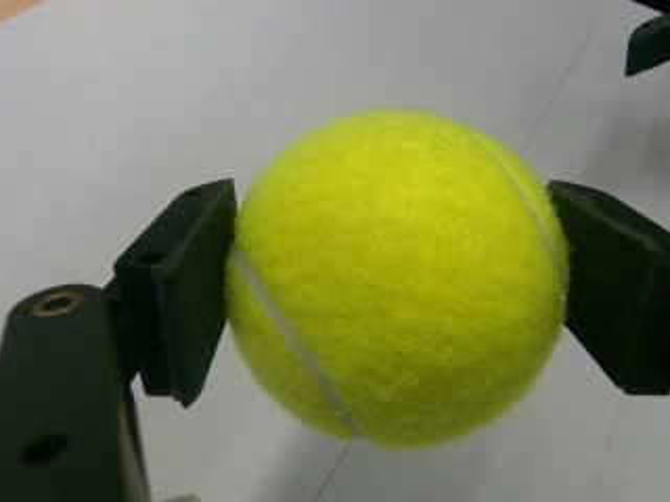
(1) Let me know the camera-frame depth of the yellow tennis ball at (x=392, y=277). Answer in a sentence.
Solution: The yellow tennis ball at (x=392, y=277) sits about 0.078 m away.
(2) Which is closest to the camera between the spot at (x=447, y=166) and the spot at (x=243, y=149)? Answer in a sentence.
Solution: The spot at (x=447, y=166) sits closer.
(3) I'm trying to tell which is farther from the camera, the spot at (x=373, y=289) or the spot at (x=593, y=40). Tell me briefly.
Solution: The spot at (x=593, y=40), by depth.
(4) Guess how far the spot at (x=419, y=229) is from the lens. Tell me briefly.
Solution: Around 0.078 m.
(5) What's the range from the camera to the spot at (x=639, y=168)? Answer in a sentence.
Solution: It's about 0.265 m away.
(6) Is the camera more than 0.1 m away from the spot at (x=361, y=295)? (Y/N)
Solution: N
